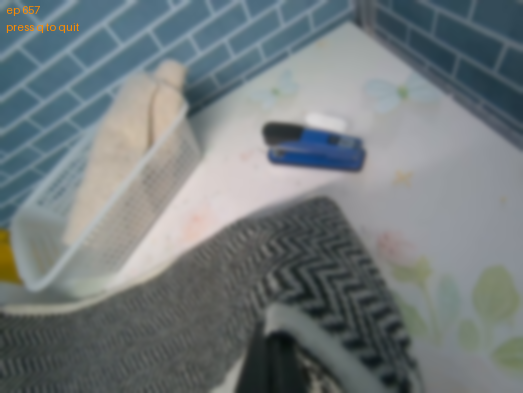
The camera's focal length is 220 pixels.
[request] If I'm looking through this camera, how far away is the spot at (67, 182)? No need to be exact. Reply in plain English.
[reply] It's roughly 45 centimetres from the lens.
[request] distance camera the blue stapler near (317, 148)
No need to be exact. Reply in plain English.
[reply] Roughly 31 centimetres from the viewpoint.
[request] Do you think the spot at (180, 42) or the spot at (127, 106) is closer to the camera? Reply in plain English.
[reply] The spot at (127, 106) is closer.
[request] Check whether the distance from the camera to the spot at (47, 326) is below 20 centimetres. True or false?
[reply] false
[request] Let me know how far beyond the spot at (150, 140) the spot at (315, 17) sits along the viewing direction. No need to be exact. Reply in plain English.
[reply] by 12 centimetres
